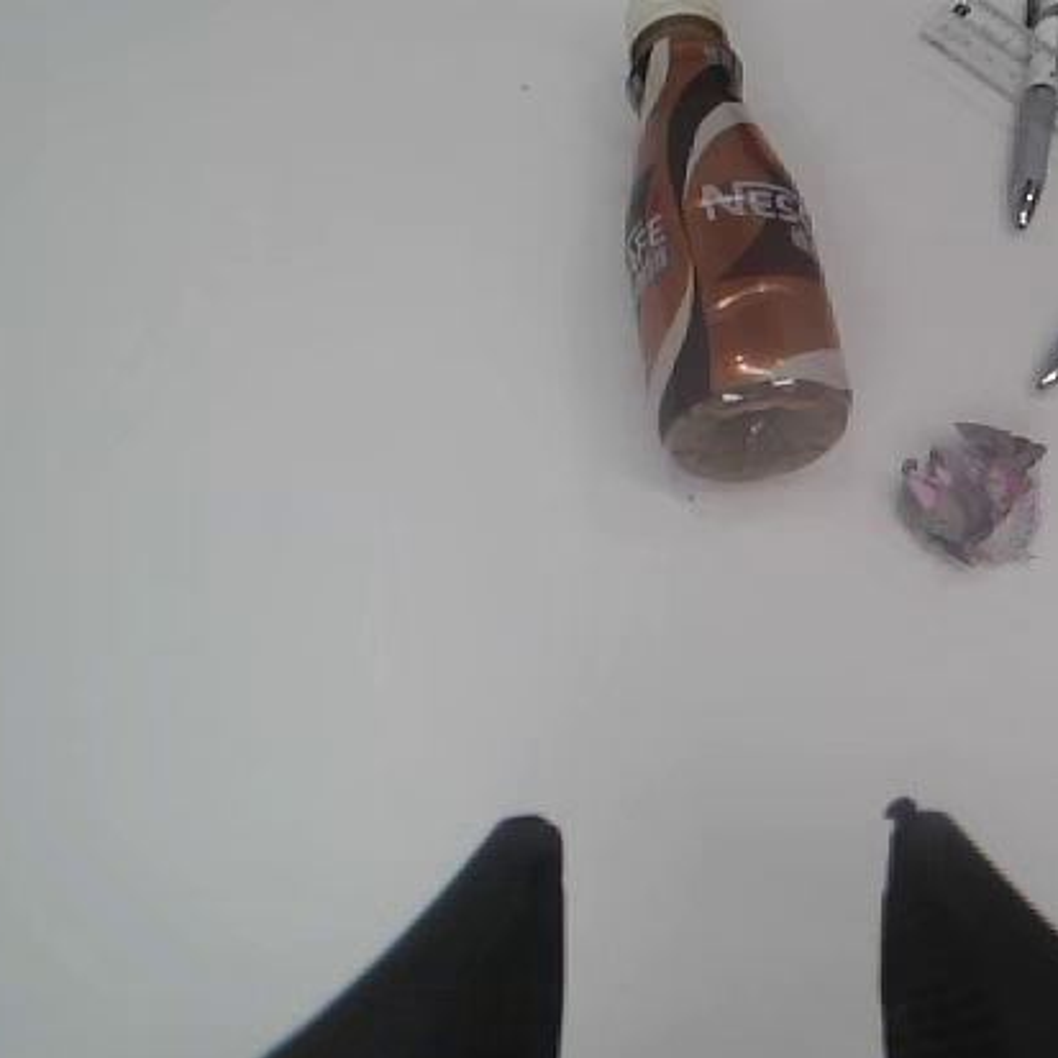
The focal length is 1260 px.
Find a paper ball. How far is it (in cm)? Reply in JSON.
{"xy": [977, 490], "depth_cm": 37.5}
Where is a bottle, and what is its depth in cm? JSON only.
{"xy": [728, 257], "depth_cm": 35.2}
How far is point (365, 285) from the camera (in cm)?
40.5
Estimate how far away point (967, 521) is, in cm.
37.6
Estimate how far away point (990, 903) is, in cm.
9.9
